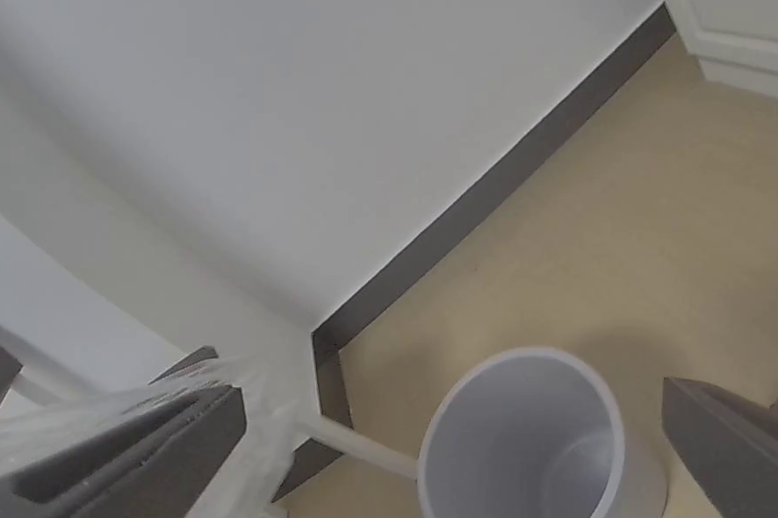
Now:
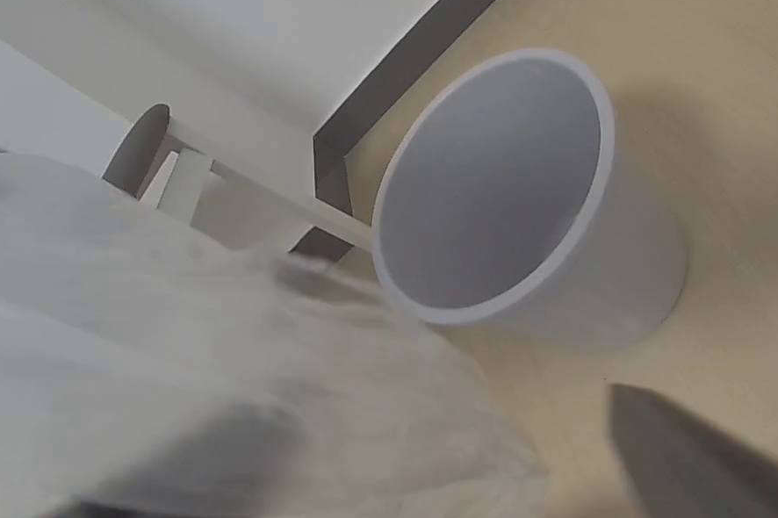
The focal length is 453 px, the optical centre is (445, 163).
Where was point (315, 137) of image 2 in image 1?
[314, 334]
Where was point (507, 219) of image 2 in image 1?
[517, 456]
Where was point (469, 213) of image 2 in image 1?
[488, 457]
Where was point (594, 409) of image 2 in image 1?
out of view
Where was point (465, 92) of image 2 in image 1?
[494, 371]
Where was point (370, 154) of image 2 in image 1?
[367, 354]
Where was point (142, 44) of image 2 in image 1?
[159, 242]
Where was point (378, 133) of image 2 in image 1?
[373, 334]
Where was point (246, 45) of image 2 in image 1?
[256, 249]
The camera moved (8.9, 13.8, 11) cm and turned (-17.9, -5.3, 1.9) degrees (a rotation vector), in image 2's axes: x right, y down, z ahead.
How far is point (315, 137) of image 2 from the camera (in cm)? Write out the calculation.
Match in image 1: (314, 334)
Lens distortion: too large to triangulate
Depth by eye ≈ 102.0 cm
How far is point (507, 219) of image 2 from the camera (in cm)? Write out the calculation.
Match in image 1: (517, 456)
Lens distortion: too large to triangulate
Depth by eye ≈ 50.1 cm
